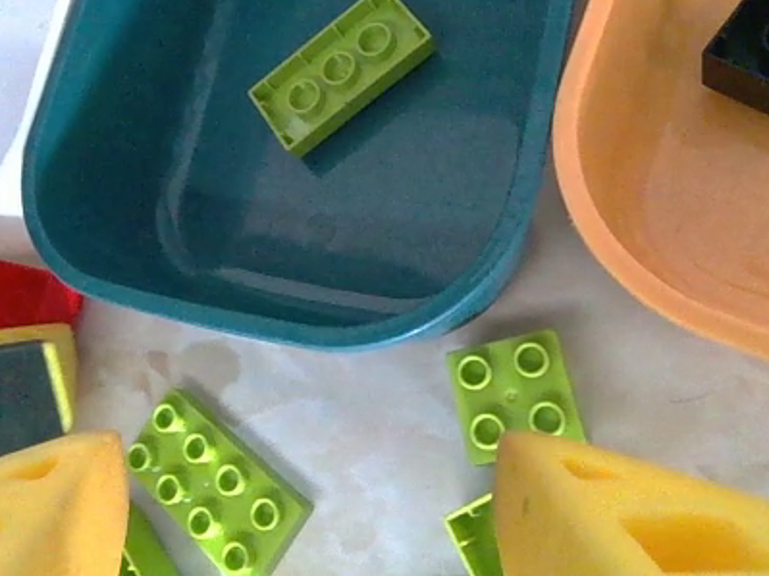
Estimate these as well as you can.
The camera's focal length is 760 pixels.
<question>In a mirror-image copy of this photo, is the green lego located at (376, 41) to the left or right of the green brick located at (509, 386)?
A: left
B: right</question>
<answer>B</answer>
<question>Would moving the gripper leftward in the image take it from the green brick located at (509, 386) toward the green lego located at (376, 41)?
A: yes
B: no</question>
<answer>A</answer>
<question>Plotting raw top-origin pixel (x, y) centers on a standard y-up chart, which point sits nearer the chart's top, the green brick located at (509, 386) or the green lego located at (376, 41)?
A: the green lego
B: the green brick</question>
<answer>B</answer>
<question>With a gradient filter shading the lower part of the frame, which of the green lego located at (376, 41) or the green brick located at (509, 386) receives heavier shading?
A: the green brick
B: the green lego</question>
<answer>A</answer>
